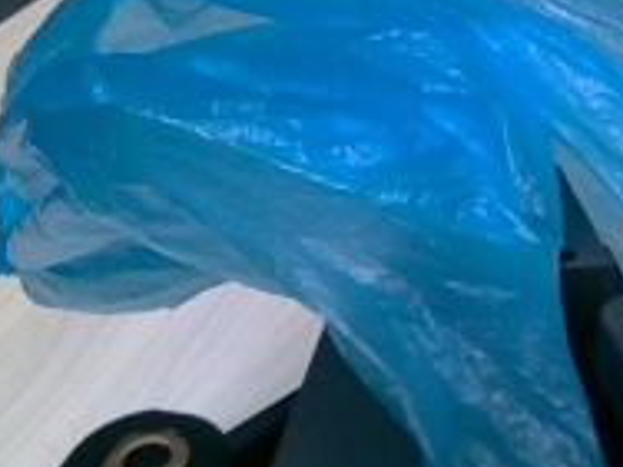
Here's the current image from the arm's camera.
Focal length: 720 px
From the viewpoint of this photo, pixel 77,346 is 0.410 m away.
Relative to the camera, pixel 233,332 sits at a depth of 0.407 m.
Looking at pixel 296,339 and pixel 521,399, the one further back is pixel 296,339.
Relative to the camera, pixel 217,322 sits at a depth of 0.412 m.
